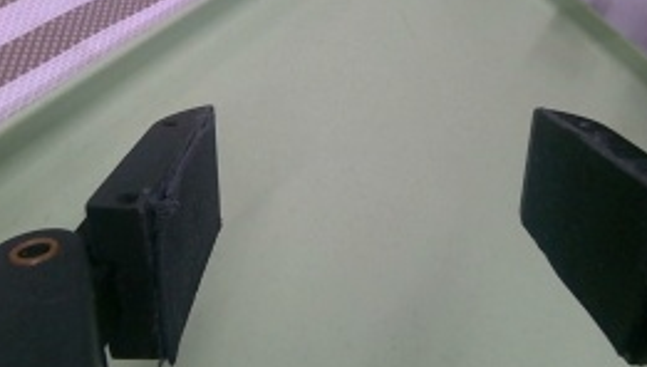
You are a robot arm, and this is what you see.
depth check: the point at (1, 154) vs the point at (593, 80), which is farther

the point at (593, 80)

In this image, which is closer: the point at (492, 157) or the point at (135, 318)?

the point at (135, 318)

Which is further off, the point at (407, 150) or the point at (88, 107)?

the point at (407, 150)

